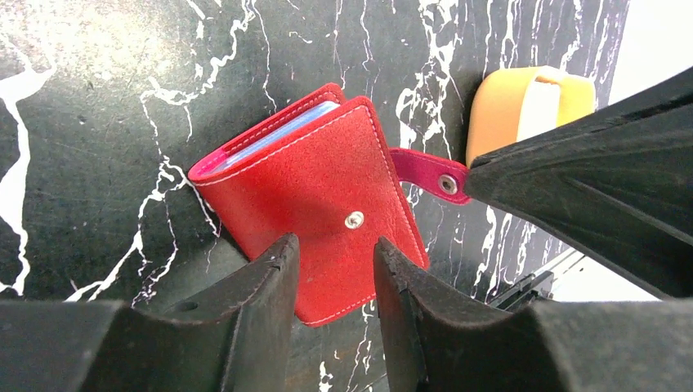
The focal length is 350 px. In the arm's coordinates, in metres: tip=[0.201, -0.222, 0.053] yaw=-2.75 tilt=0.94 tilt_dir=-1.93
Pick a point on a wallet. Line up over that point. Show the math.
Wallet: at (301, 179)
Where the gripper would land: (317, 234)
Offset right in the image ~ -0.009 m
Offset up in the image ~ 0.026 m
Image right, in the arm's axes = (cos(yaw), sin(yaw)) = (cos(-2.75), sin(-2.75)) = (-0.924, -0.382)
Image up, in the arm's axes = (-sin(yaw), cos(yaw)) = (0.382, -0.924)
Move = offset right * image right + offset up * image up = -0.009 * (-0.924, -0.382) + 0.026 * (0.382, -0.924) = (0.018, -0.021) m
New position = tip + move = (0.201, -0.222) + (0.018, -0.021) = (0.219, -0.243) m
Length of the move = sqrt(0.018**2 + (-0.021)**2) = 0.028 m
Lined up before moving (within 0.02 m)? 0.028 >= 0.02, so no
